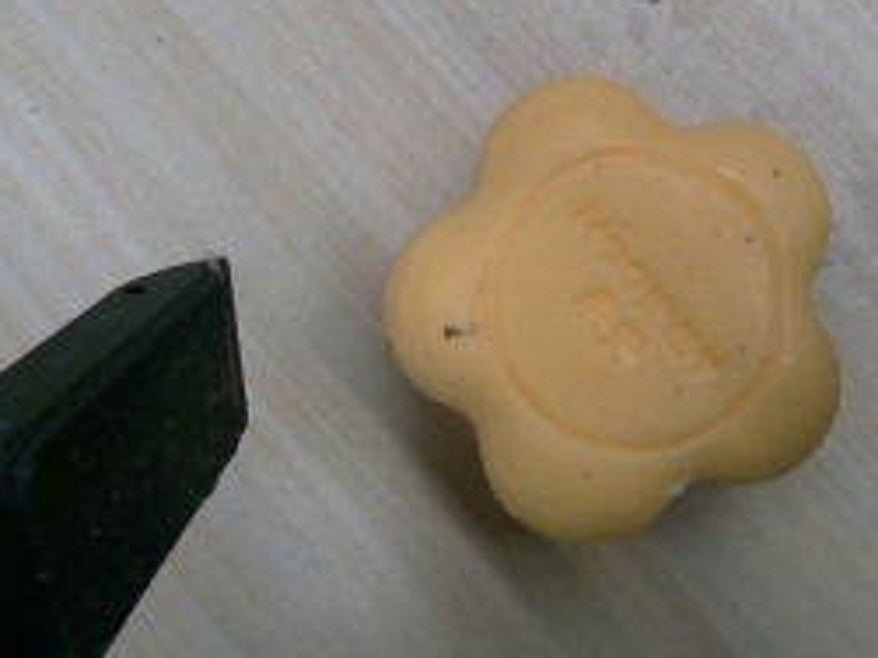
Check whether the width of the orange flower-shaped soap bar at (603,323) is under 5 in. Yes.
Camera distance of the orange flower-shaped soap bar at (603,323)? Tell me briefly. Estimated at 4 in.
